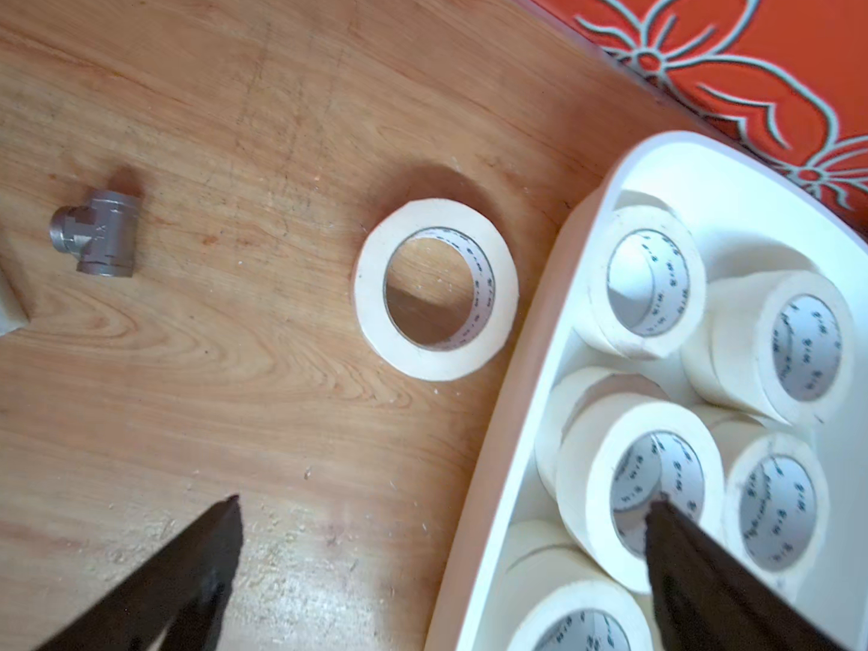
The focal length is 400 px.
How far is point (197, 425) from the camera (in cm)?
26.1
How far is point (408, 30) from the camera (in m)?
0.313
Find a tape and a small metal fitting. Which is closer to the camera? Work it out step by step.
Tape: pixel (437, 218), depth ≈ 27.6 cm
Small metal fitting: pixel (92, 231), depth ≈ 22.9 cm
Compare the depths: 22.9 < 27.6
Closer: small metal fitting
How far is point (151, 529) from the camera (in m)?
0.252
